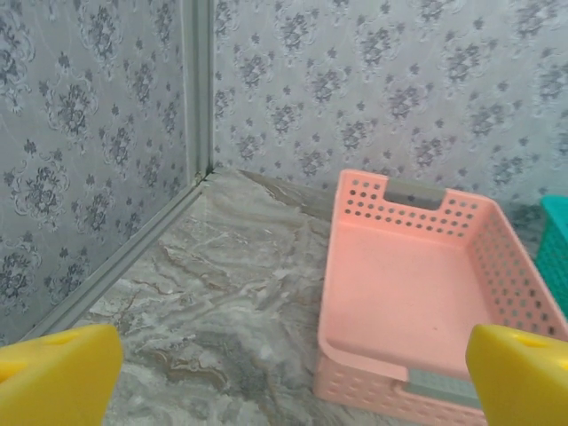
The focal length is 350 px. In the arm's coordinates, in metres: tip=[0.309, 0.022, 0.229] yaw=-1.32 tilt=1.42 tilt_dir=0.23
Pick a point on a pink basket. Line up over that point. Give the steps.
Pink basket: at (417, 284)
Where the gripper would land: below the picture
Error right in the picture ≈ 0.183 m
Error up in the picture ≈ 0.249 m
Picture right, in the arm's axes = (cos(yaw), sin(yaw)) = (cos(-1.32), sin(-1.32)) = (0.248, -0.969)
Picture up, in the arm's axes = (-sin(yaw), cos(yaw)) = (0.969, 0.248)
Move = error right × picture right + error up × picture up = 0.183 × (0.248, -0.969) + 0.249 × (0.969, 0.248) = (0.287, -0.116) m
New position = tip + move = (0.309, 0.022) + (0.287, -0.116) = (0.596, -0.094) m
Length of the move = √(0.287² + (-0.116)²) = 0.310 m
Lined up already (within 0.02 m)? 0.310 ≥ 0.02, so no
